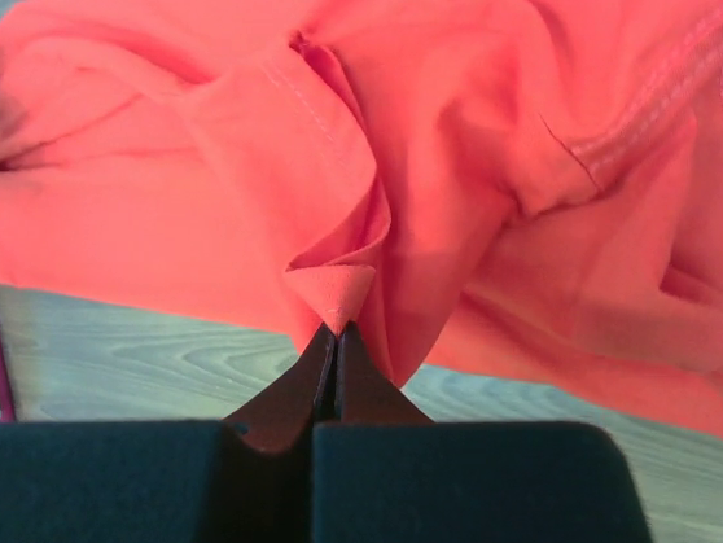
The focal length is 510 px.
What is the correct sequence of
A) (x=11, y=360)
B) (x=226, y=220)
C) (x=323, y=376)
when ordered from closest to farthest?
(x=323, y=376) → (x=226, y=220) → (x=11, y=360)

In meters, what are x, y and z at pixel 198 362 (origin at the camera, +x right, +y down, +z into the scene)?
(-0.108, 0.060, 0.336)

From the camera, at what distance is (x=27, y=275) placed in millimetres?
451

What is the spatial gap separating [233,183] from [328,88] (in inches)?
2.41

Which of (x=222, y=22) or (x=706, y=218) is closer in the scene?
(x=706, y=218)

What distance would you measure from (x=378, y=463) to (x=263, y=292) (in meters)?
0.25

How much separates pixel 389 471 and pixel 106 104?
1.184 ft

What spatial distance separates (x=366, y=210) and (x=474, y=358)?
8.0cm

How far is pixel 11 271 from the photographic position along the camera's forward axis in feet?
1.52

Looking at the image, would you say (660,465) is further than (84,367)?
No

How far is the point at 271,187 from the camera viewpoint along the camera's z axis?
0.22 metres

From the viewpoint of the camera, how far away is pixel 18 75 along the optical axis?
1.231 feet

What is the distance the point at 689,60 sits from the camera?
13.0cm

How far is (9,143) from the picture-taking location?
0.41 metres

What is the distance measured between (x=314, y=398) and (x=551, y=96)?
0.379ft

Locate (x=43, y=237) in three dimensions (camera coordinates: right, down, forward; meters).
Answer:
(-0.267, -0.028, 0.423)

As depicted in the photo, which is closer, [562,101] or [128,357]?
[562,101]

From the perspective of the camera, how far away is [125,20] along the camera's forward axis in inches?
11.86

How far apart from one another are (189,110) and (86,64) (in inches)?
5.69

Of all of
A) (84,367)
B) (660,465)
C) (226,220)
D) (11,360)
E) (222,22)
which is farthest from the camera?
(11,360)

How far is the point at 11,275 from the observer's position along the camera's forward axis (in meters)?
0.47

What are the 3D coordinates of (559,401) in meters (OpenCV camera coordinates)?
(0.077, 0.050, 0.198)

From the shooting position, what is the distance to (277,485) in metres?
0.05
